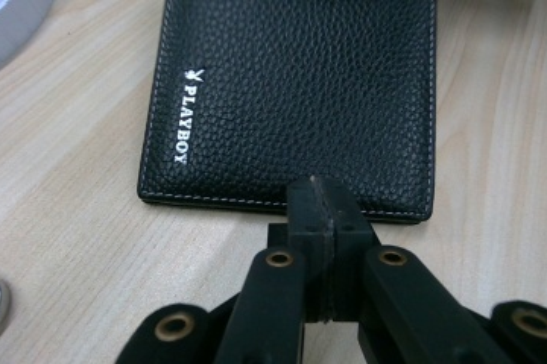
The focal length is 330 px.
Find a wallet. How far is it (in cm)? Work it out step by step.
Position in the image: (292, 97)
Edges: (149, 108), (433, 111)
Apparent size = √((433 − 149)² + (111 − 108)²) = 284 px
True size ≈ 10.3 cm
Depth = focal length × true size ÷ apparent size = 330 × 10.3 ÷ 284 = 12.0 cm
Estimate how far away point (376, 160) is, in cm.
11.6
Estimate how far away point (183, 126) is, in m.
0.12
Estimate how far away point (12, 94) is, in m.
0.13
